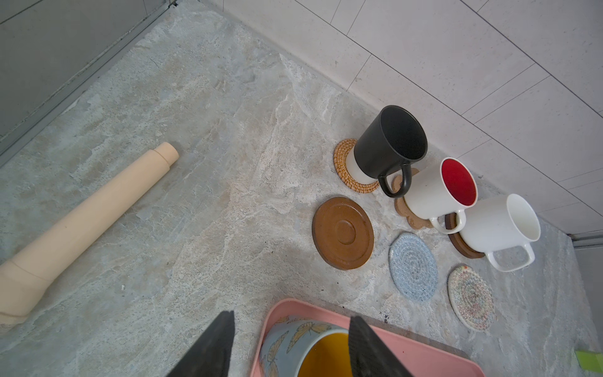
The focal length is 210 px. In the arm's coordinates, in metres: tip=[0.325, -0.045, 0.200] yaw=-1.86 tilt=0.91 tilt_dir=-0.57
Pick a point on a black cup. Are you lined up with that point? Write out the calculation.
Black cup: pixel (377, 143)
Where the gripper would land if lowered vertically: (235, 305)
Error right in the picture ≈ 0.169 m
Error up in the picture ≈ 0.199 m
Picture right, in the arm's axes = (cos(yaw), sin(yaw)) = (cos(-1.86), sin(-1.86)) = (-0.285, -0.958)
Picture up, in the arm's axes = (-sin(yaw), cos(yaw)) = (0.958, -0.285)
Move = error right * picture right + error up * picture up = 0.169 * (-0.285, -0.958) + 0.199 * (0.958, -0.285) = (0.142, -0.219) m
Target = tip + move = (0.325, -0.045) + (0.142, -0.219) = (0.467, -0.264) m
Distance to move = sqrt(0.142^2 + (-0.219)^2) = 0.261 m
Lined up (within 0.02 m)? 0.261 >= 0.02, so no
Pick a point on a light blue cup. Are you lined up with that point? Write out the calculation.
Light blue cup: pixel (294, 334)
Where the gripper would land if lowered vertically: (235, 305)
Error right in the picture ≈ 0.047 m
Error up in the picture ≈ -0.021 m
Picture right, in the arm's axes = (cos(yaw), sin(yaw)) = (cos(-1.86), sin(-1.86)) = (-0.285, -0.958)
Picture up, in the arm's axes = (-sin(yaw), cos(yaw)) = (0.958, -0.285)
Move = error right * picture right + error up * picture up = 0.047 * (-0.285, -0.958) + (-0.021) * (0.958, -0.285) = (-0.034, -0.039) m
Target = tip + move = (0.325, -0.045) + (-0.034, -0.039) = (0.291, -0.084) m
Distance to move = sqrt((-0.034)^2 + (-0.039)^2) = 0.052 m
Lined up (within 0.02 m)? 0.052 >= 0.02, so no
